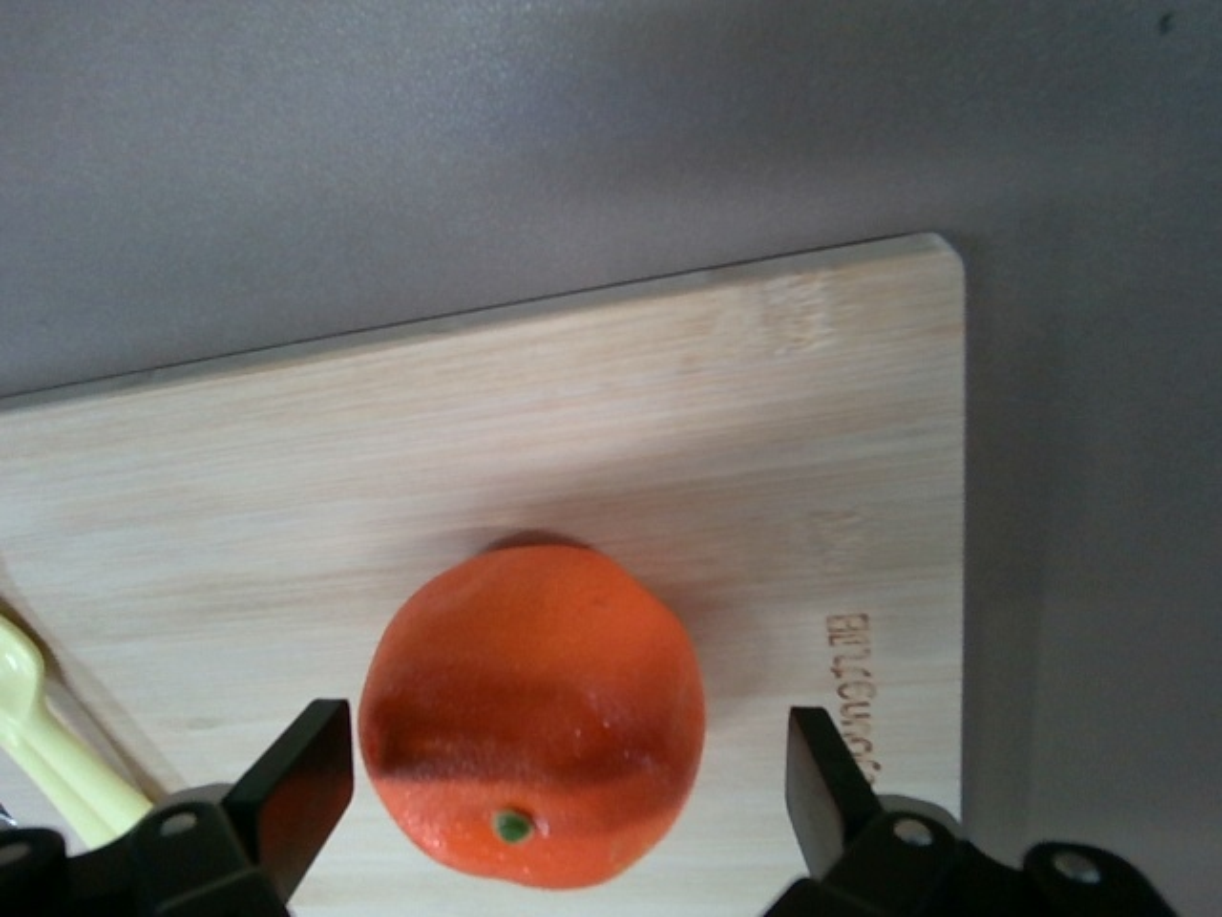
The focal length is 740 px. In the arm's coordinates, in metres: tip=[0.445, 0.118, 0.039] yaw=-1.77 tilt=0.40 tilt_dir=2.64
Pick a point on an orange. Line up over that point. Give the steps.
Orange: pixel (533, 717)
Where the gripper would land: (570, 746)
Offset right in the picture ≈ -0.003 m
Offset up in the picture ≈ 0.028 m
Picture right, in the arm's axes = (cos(yaw), sin(yaw)) = (cos(-1.77), sin(-1.77)) = (-0.198, -0.980)
Picture up, in the arm's axes = (-sin(yaw), cos(yaw)) = (0.980, -0.198)
Move = offset right × picture right + offset up × picture up = -0.003 × (-0.198, -0.980) + 0.028 × (0.980, -0.198) = (0.028, -0.003) m
New position = tip + move = (0.445, 0.118) + (0.028, -0.003) = (0.473, 0.115) m
Length of the move = √(0.028² + (-0.003)²) = 0.028 m
Lined up before moving (within 0.02 m)? 0.028 ≥ 0.02, so no
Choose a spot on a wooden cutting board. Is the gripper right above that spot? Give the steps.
Wooden cutting board: pixel (764, 440)
Where the gripper would land: (570, 746)
Offset right in the picture ≈ 0.040 m
Offset up in the picture ≈ 0.061 m
Picture right, in the arm's axes = (cos(yaw), sin(yaw)) = (cos(-1.77), sin(-1.77)) = (-0.198, -0.980)
Picture up, in the arm's axes = (-sin(yaw), cos(yaw)) = (0.980, -0.198)
Move = offset right × picture right + offset up × picture up = 0.040 × (-0.198, -0.980) + 0.061 × (0.980, -0.198) = (0.052, -0.051) m
New position = tip + move = (0.445, 0.118) + (0.052, -0.051) = (0.497, 0.067) m
Length of the move = √(0.052² + (-0.051)²) = 0.073 m
Lined up (within 0.02 m)? 0.073 ≥ 0.02, so no
